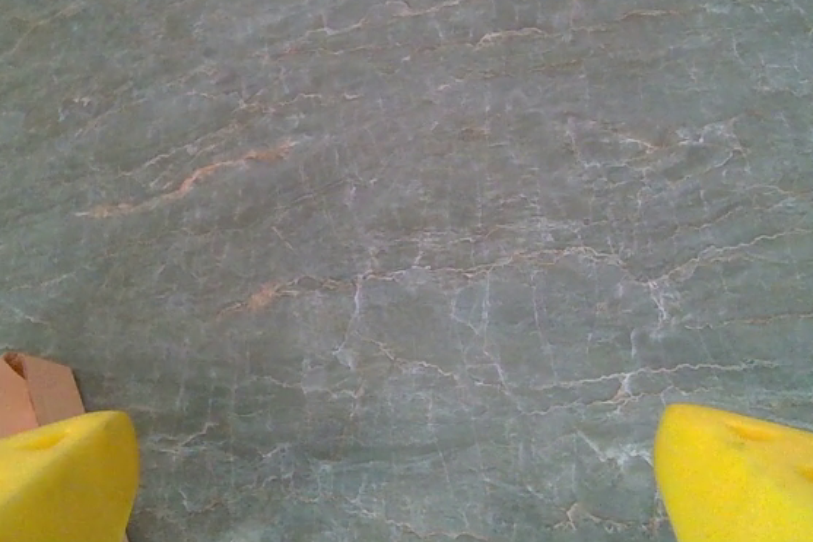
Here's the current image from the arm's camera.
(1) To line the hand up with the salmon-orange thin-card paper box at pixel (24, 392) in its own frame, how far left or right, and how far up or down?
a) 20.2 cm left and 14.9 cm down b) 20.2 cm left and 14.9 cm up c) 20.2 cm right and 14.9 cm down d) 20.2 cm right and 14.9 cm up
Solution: a) 20.2 cm left and 14.9 cm down
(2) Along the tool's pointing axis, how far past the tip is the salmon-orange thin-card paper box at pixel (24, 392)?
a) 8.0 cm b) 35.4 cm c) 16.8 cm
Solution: c) 16.8 cm
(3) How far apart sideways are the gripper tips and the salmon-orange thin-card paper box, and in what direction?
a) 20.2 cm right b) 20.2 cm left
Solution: b) 20.2 cm left
